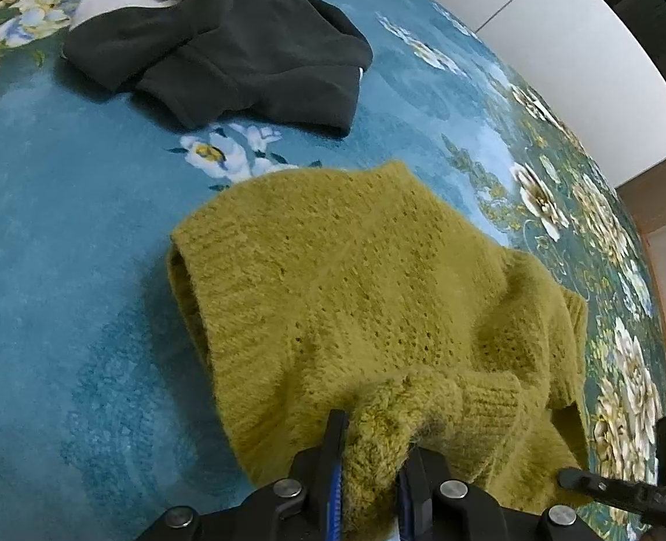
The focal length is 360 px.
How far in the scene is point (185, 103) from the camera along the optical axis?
25.9 centimetres

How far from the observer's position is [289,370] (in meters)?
0.137

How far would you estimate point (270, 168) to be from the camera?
293 mm

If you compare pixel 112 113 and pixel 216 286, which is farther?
pixel 112 113

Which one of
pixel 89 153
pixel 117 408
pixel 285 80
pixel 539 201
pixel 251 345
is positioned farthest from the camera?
pixel 539 201

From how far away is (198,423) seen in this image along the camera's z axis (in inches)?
7.00

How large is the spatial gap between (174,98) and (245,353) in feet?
0.780

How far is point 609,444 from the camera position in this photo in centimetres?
35.3

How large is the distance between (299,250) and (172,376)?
106 mm

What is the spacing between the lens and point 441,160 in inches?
16.83

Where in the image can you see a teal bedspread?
(11, 278)

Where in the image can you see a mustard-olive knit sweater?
[370, 290]

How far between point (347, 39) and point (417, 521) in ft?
1.687

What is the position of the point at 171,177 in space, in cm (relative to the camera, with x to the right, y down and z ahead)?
(-12.4, -7.4, 24.7)

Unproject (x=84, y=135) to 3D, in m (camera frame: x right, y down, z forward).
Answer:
(-0.203, -0.119, 0.225)

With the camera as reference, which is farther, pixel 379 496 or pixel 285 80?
pixel 285 80

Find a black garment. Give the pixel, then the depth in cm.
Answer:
(220, 52), 26.9 cm

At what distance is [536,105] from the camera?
0.935 metres

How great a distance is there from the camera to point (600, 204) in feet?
2.737

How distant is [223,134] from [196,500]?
0.280 meters
